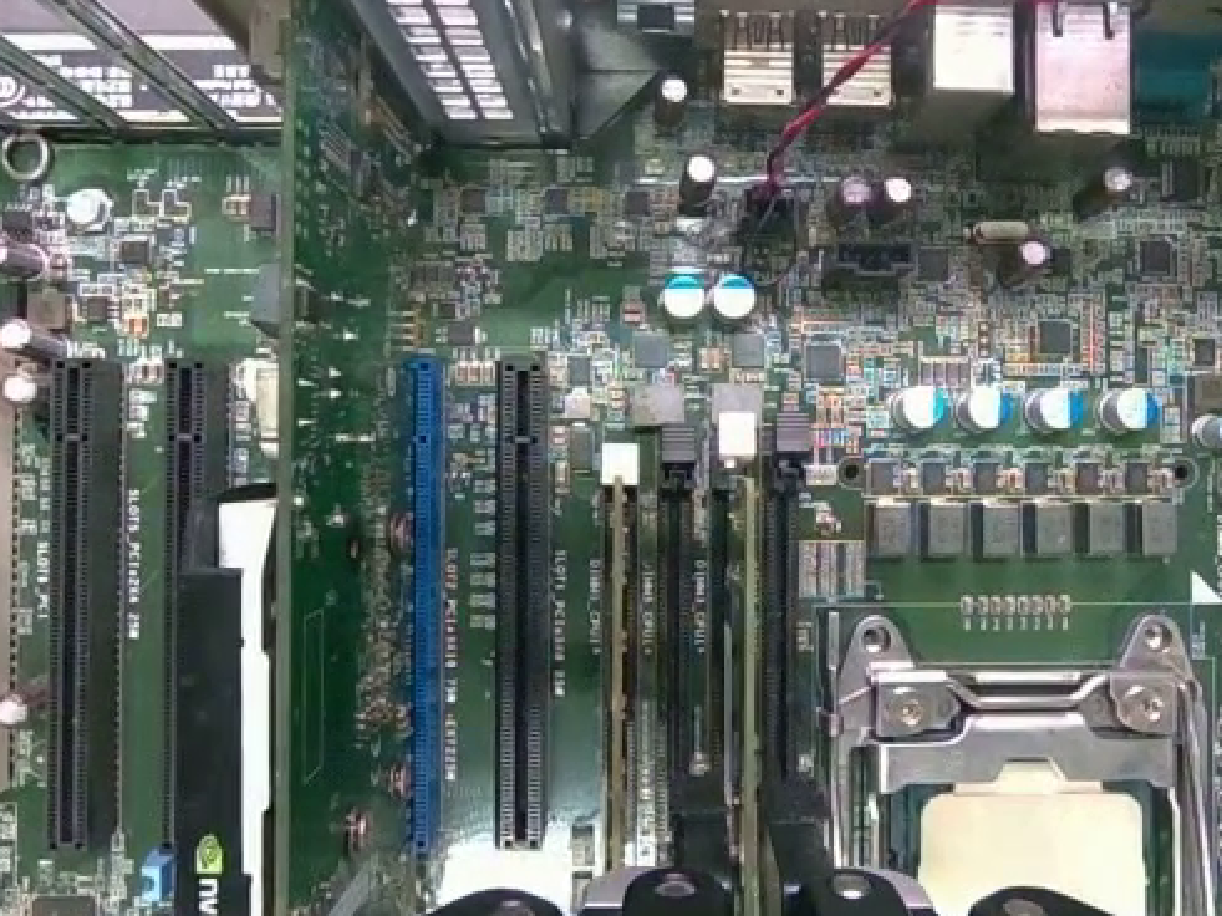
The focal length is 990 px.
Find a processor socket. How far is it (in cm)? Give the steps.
Location: (1034, 805)
Edges: (922, 843), (1143, 843)
Apparent size = 1143 - 922 = 221 px
Real size ≈ 4.2 cm
Distance from the camera = focal length × real size / apparent size = 990 × 4.2 / 221 = 18.8 cm
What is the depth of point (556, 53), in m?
0.161
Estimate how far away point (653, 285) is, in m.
0.191
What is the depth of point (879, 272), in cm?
18.2
